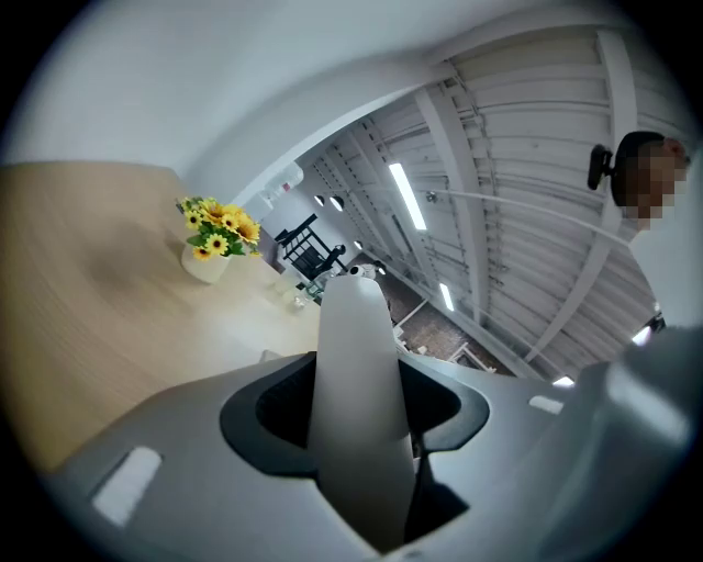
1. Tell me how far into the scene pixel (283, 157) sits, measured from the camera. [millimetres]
841 mm
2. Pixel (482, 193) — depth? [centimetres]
173.5 cm
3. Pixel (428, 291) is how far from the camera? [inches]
204.4 in
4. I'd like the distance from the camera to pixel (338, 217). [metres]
5.337 m
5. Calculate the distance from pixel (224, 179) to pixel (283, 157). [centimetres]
37.2 cm
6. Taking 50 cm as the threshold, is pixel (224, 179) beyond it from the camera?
Yes
